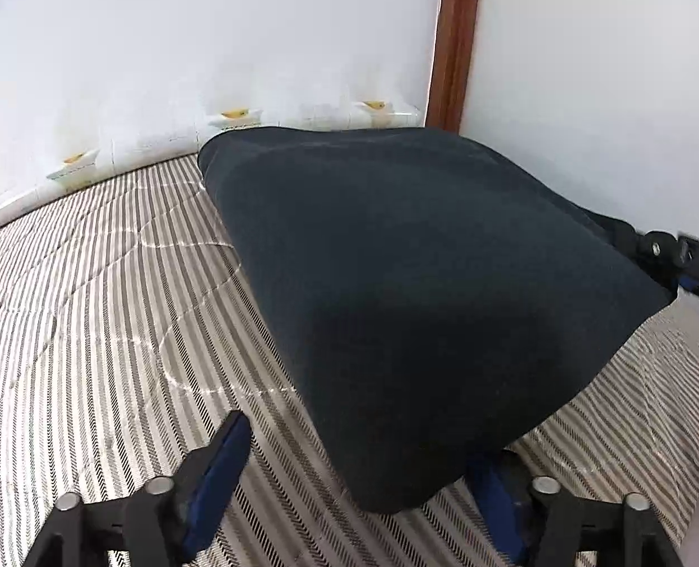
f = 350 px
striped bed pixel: (77, 329)
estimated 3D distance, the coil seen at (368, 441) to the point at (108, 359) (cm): Not in the image.
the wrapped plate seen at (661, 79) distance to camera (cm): Not in view.
